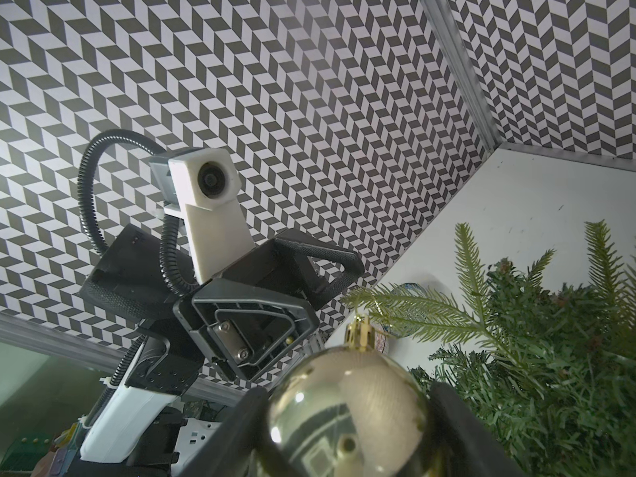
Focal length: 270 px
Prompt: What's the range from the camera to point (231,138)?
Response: About 55.8 centimeters from the camera.

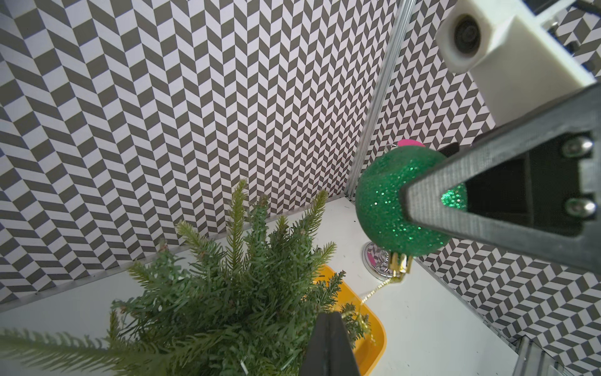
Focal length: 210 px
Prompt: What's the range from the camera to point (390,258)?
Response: About 11.6 centimeters from the camera.

